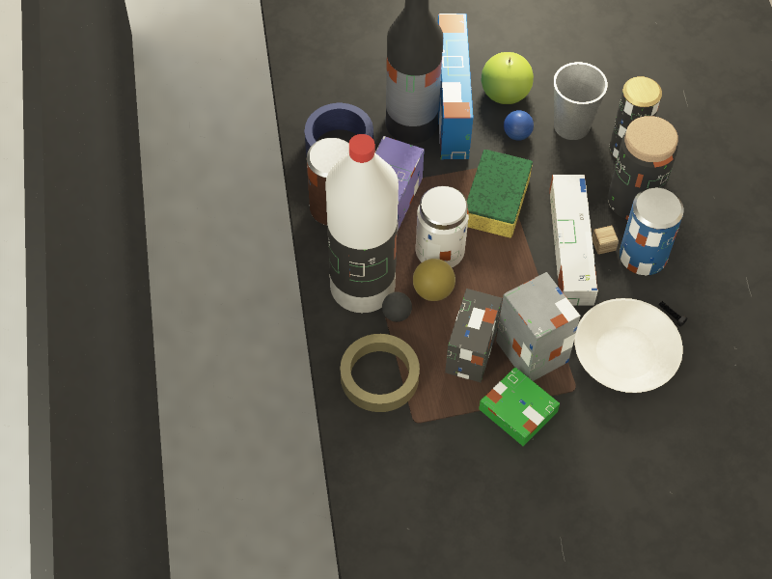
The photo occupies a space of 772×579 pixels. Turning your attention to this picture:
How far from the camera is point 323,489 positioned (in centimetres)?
238.3

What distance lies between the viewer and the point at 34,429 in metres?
1.284

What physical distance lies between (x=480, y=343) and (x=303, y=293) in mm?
269

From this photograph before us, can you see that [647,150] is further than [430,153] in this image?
No

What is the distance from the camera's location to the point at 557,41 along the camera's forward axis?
2.101m

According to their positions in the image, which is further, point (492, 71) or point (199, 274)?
point (199, 274)

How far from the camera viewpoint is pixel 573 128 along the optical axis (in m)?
1.975

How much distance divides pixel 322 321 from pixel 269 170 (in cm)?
95.0

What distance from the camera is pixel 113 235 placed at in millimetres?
2051

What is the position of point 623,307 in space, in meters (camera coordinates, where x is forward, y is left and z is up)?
(1.835, -0.316, -0.024)

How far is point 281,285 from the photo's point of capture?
2.597 m

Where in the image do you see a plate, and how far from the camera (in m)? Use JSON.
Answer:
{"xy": [628, 345], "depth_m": 1.821}

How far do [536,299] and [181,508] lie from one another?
0.914 m

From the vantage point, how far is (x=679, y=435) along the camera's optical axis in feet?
5.769

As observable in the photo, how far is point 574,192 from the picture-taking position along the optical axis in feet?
6.259

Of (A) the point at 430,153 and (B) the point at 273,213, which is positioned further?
(B) the point at 273,213

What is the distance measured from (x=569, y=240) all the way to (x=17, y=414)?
111.2 centimetres

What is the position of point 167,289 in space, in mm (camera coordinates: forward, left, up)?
(2589, 409, -1)
